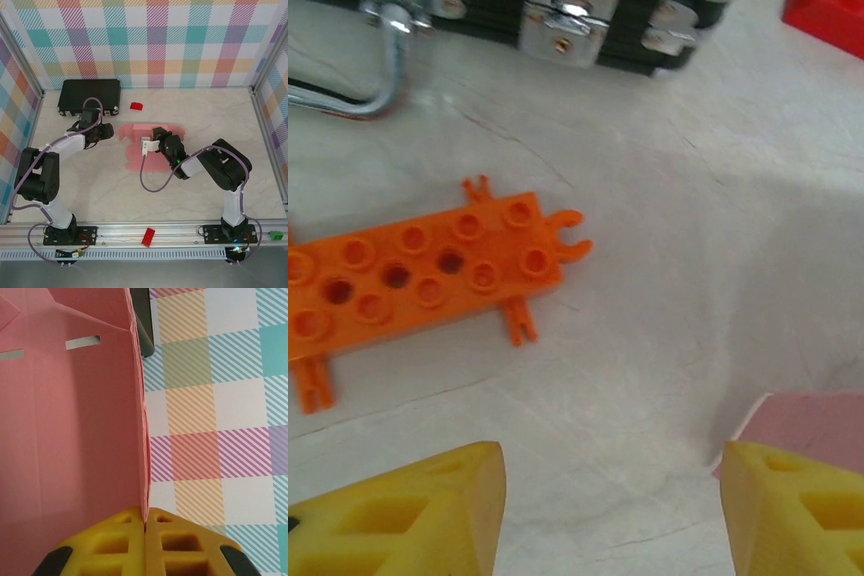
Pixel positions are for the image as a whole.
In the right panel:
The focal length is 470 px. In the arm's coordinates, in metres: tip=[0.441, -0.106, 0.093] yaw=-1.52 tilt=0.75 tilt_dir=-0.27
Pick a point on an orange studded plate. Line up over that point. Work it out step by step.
Orange studded plate: pixel (400, 288)
Spot straight below the gripper: (552, 444)
Offset right in the image ≈ -0.050 m
Offset up in the image ≈ 0.046 m
Image right, in the arm's axes = (cos(yaw), sin(yaw)) = (cos(-1.52), sin(-1.52)) = (0.051, -0.999)
Image up, in the arm's axes = (-sin(yaw), cos(yaw)) = (0.999, 0.051)
Move = offset right × image right + offset up × image up = -0.050 × (0.051, -0.999) + 0.046 × (0.999, 0.051) = (0.043, 0.052) m
New position = tip + move = (0.441, -0.106) + (0.043, 0.052) = (0.484, -0.054) m
Distance to move = √(0.043² + 0.052²) = 0.067 m
Already lined up (within 0.02 m)? 0.067 ≥ 0.02, so no
